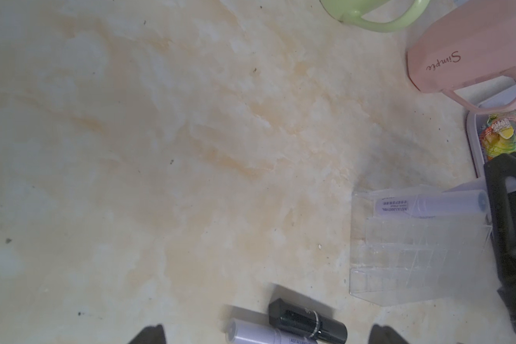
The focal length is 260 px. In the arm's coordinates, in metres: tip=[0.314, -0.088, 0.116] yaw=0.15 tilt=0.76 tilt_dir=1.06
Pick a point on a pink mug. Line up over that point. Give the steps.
Pink mug: pixel (492, 38)
Where the gripper would land: (187, 277)
Gap right in the picture ≈ 0.246 m
Gap up in the picture ≈ 0.188 m
Picture right, in the arm's axes = (cos(yaw), sin(yaw)) = (cos(0.15), sin(0.15)) = (0.989, 0.149)
Picture up, in the arm's axes = (-sin(yaw), cos(yaw)) = (-0.149, 0.989)
Move = gap right × picture right + gap up × picture up = 0.246 × (0.989, 0.149) + 0.188 × (-0.149, 0.989) = (0.215, 0.223) m
Target = tip + move = (0.314, -0.088) + (0.215, 0.223) = (0.529, 0.135) m
Distance to move = √(0.215² + 0.223²) = 0.310 m
Already lined up (within 0.02 m)? 0.310 ≥ 0.02, so no
